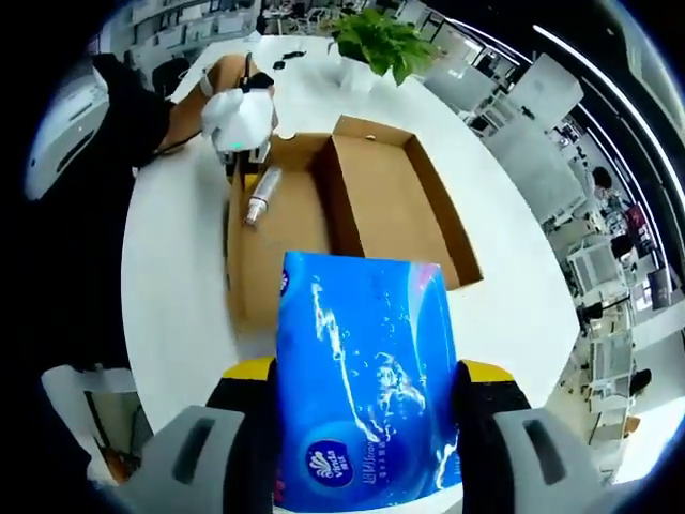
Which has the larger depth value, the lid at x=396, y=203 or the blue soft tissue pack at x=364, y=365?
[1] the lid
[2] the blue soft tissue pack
[1]
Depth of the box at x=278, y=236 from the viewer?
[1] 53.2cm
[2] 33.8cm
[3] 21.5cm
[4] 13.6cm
[2]
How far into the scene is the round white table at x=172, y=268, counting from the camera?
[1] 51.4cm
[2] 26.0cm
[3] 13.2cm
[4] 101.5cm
[2]
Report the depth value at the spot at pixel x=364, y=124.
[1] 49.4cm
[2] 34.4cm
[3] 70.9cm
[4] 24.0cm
[2]
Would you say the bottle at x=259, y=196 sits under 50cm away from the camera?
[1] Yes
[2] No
[1]
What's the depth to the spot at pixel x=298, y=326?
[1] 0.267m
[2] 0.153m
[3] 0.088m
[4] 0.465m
[3]
